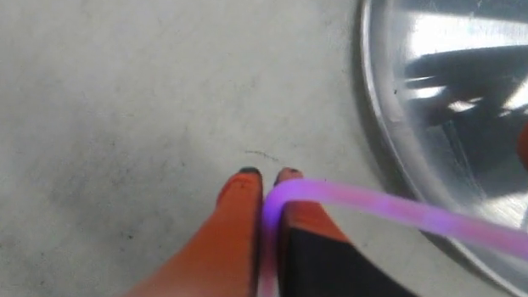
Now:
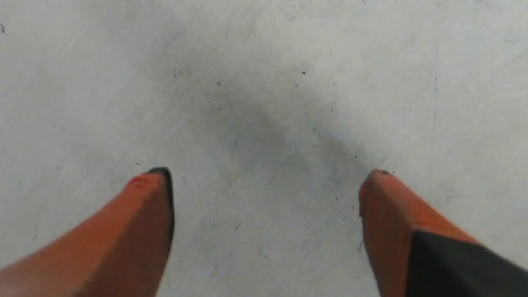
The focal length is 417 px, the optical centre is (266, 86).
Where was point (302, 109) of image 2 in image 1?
[131, 271]
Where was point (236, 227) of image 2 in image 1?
out of view
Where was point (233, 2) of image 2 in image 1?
[63, 165]
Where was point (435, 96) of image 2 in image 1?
hidden
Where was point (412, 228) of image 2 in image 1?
on the gripper
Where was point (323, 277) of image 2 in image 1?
out of view
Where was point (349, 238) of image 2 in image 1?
out of view
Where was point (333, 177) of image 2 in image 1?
out of view
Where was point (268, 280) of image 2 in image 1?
out of view
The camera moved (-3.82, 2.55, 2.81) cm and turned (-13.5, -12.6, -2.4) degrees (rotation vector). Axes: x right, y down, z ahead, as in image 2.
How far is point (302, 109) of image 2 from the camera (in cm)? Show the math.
Match in image 1: (131, 271)
Lens distortion: small
Without the rotation = (131, 271) rotated by (13.5, 12.6, 2.4) degrees = (228, 154)
Shift in x = 228 - 302 = -74 px
Pixels from centre = 228 - 266 = -38 px
Depth = (focal length * move right - pixels from centre * move ahead) / shift = (417 * (-3.82) - (-38) * 2.81) / (-74) = (-1592.94 - (-106.78)) / (-74) = -1486.16 / (-74) = 20.1 cm
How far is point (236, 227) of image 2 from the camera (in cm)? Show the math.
Match in image 1: out of view, so can't triangulate
Depth ~ 22.7 cm
